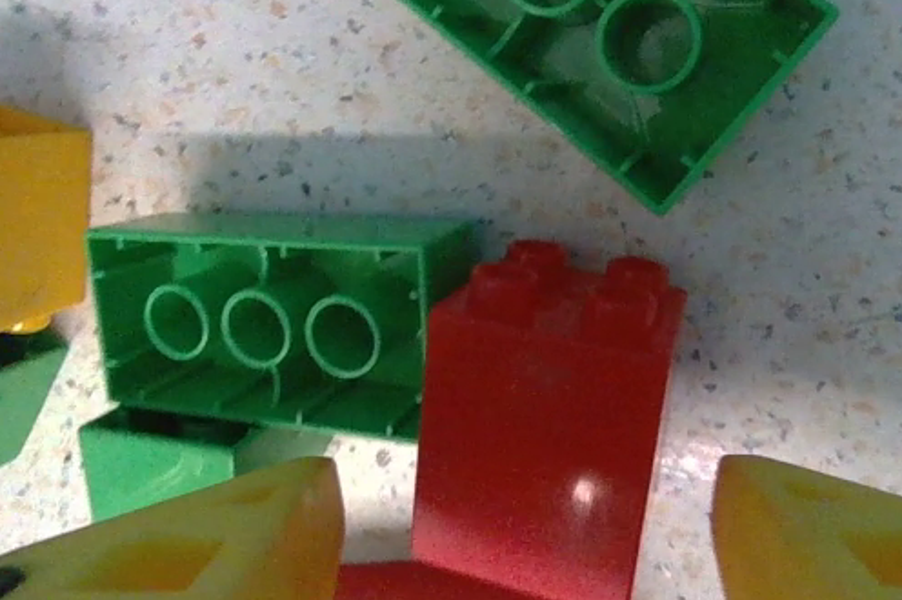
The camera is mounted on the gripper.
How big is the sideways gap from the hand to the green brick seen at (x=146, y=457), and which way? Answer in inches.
2.4 to the left

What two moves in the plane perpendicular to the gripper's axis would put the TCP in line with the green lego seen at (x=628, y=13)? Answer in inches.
0.5 to the right; 2.2 up

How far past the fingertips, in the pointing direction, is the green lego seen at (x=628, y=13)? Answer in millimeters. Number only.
32

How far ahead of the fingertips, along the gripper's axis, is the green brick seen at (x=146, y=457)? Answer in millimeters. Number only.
18

